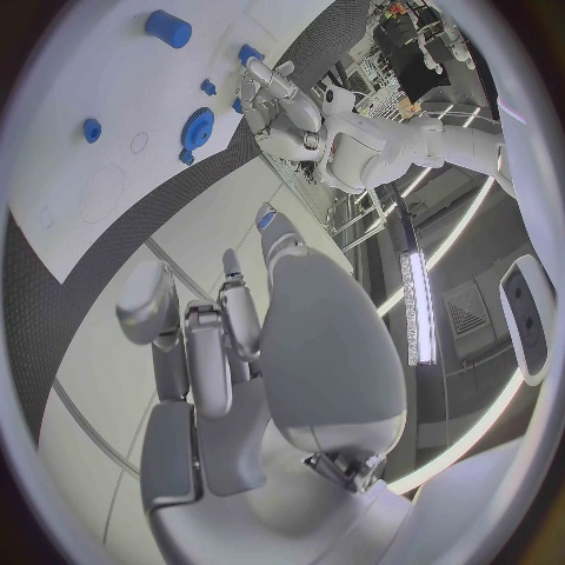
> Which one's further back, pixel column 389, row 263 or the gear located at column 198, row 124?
Pixel column 389, row 263.
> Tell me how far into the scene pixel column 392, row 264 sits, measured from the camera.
241.4 cm.
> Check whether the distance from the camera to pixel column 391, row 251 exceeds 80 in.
Yes.
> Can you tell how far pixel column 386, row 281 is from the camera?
243.4 cm.
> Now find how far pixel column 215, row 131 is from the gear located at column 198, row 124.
9.1 cm.
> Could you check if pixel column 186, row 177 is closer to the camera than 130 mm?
No.
